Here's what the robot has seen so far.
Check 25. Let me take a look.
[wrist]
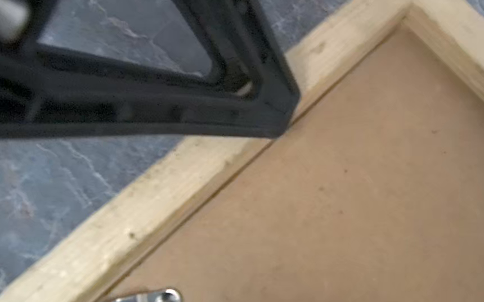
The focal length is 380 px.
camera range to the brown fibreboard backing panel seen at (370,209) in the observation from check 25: 116 millimeters
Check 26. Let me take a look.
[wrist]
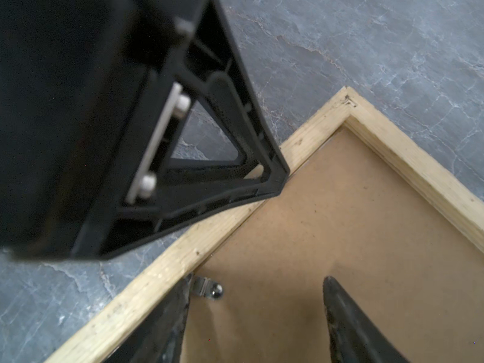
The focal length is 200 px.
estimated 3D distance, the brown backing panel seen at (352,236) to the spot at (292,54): 128 millimeters
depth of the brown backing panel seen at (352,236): 108 millimeters
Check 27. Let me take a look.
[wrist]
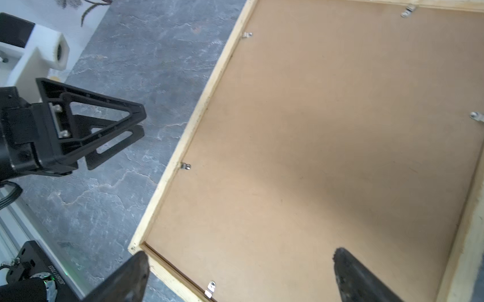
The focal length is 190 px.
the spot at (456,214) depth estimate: 190 millimeters
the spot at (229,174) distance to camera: 271 millimeters
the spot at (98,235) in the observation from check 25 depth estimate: 111 millimeters
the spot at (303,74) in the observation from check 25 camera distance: 118 millimeters
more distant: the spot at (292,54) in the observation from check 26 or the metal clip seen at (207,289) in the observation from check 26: the spot at (292,54) in the observation from check 26
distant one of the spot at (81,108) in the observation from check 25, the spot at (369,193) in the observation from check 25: the spot at (369,193) in the observation from check 25
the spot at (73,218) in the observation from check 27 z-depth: 342 millimeters
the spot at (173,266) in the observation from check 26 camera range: 104 millimeters
